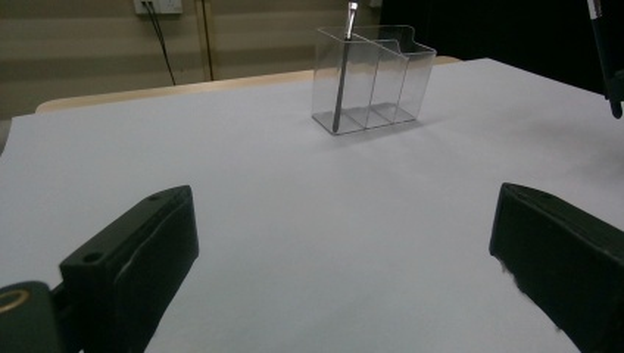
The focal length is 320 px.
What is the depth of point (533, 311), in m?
0.195
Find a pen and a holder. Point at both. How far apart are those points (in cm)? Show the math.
Pen: at (343, 63), depth: about 30.9 cm
Holder: at (389, 61), depth: about 32.9 cm
Offset across the image: about 5.0 cm
Depth offset = 32.9 - 30.9 = 2.0 cm
Straight-line distance = sqrt(offset across the image^2 + depth offset^2) = sqrt(5.0^2 + 2.0^2) = 5.4 cm
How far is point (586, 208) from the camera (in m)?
0.282
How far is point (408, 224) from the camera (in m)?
0.250
